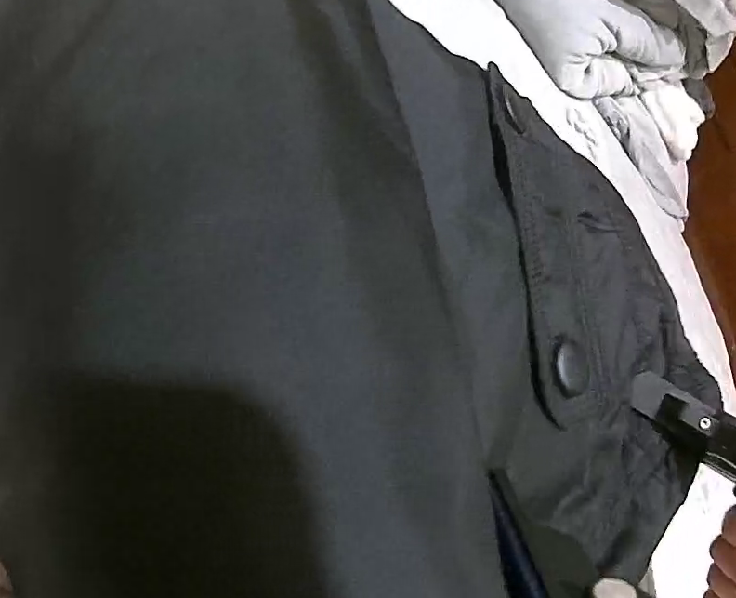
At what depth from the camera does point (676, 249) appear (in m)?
0.996

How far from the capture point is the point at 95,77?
76 millimetres

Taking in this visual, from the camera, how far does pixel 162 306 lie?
0.067 m

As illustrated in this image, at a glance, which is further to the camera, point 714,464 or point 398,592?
point 714,464

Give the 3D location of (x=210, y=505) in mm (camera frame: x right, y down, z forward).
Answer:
(-18, 23, 60)

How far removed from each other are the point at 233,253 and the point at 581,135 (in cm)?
71.5

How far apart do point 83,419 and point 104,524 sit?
0.043 feet

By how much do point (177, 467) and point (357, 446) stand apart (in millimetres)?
23

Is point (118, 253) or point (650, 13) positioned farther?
point (650, 13)

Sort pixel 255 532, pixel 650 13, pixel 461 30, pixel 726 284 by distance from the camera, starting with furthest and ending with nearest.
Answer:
pixel 726 284
pixel 650 13
pixel 461 30
pixel 255 532

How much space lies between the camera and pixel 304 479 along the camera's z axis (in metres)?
0.065

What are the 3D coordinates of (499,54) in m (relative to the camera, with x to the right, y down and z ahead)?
(0.158, -0.297, 0.632)

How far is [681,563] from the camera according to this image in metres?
0.384

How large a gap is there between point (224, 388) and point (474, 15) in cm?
71.2

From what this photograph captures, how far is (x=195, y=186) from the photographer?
0.073 m

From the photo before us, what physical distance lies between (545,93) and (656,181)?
20.08 inches

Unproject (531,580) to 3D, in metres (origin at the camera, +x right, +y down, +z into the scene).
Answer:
(0.027, 0.045, 0.082)

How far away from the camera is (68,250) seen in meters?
0.067

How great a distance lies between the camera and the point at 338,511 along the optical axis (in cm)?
6.5

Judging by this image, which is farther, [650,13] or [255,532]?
[650,13]

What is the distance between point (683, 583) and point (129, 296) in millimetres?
483

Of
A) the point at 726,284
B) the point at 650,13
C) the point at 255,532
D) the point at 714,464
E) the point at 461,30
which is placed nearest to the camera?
the point at 255,532

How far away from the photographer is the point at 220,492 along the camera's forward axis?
0.201 feet
